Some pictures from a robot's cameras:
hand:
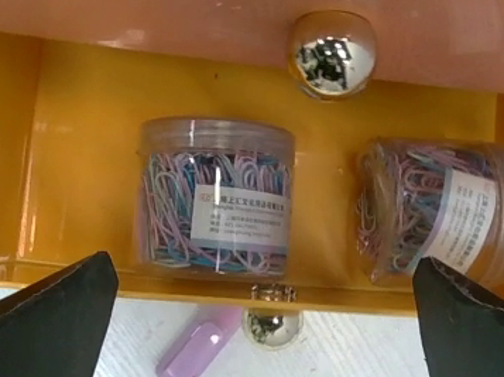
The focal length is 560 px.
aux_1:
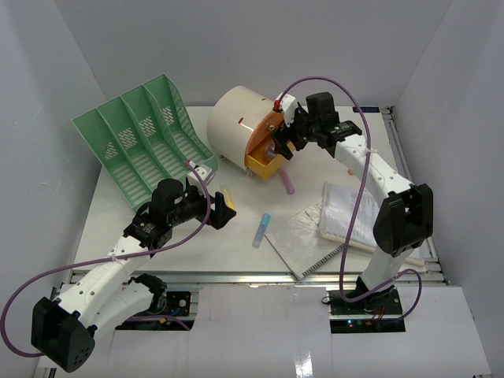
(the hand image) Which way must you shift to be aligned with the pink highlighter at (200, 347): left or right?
left
